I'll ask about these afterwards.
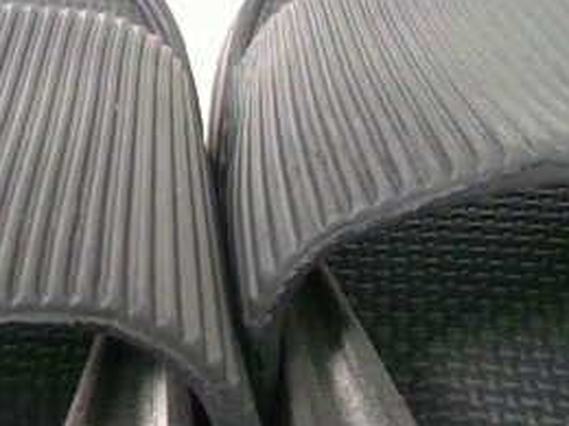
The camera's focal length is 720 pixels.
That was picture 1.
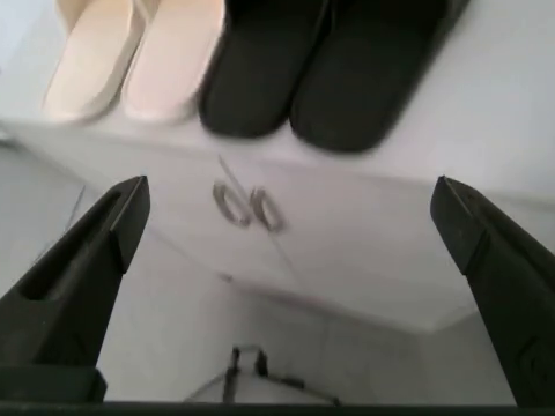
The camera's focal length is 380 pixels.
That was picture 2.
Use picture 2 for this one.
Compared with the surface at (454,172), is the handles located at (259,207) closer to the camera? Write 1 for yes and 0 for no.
0

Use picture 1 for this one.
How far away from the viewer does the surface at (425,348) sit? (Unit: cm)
10.4 cm.

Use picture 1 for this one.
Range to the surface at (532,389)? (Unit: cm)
Its depth is about 10.4 cm.

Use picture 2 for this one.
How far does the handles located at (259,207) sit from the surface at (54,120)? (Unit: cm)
roughly 24.5 cm

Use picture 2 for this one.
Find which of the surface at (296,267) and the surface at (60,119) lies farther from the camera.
It's the surface at (296,267).

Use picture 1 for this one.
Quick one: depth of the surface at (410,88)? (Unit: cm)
Roughly 8.4 cm from the viewpoint.

